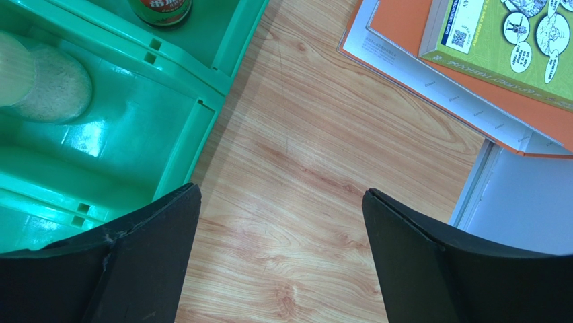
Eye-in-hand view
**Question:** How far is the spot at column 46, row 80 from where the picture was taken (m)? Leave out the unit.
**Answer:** 0.204

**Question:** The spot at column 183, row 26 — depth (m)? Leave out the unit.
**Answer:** 0.268

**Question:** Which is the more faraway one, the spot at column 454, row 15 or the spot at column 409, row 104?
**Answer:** spot at column 409, row 104

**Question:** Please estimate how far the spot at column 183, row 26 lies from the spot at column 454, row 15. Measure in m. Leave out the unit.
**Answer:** 0.238

